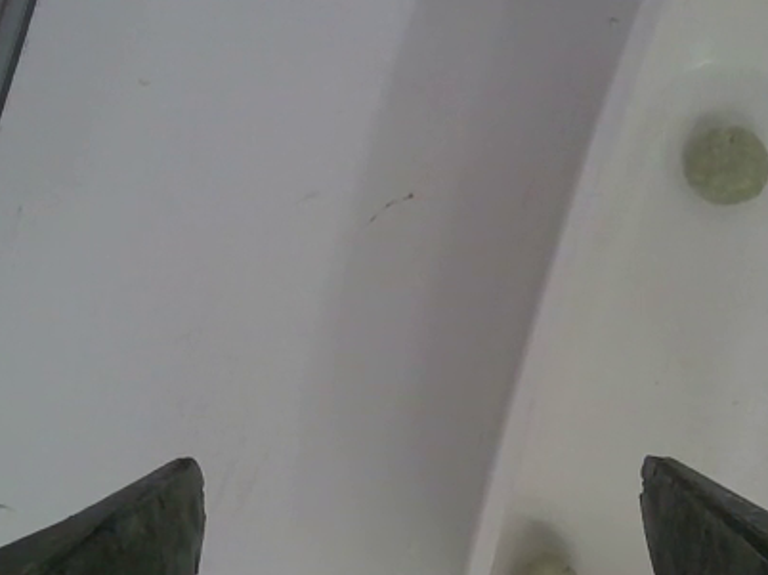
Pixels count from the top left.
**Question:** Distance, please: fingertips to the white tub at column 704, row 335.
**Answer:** 23.8 centimeters.

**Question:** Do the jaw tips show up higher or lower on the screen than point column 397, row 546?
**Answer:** Higher.

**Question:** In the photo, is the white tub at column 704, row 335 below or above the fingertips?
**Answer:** Above.

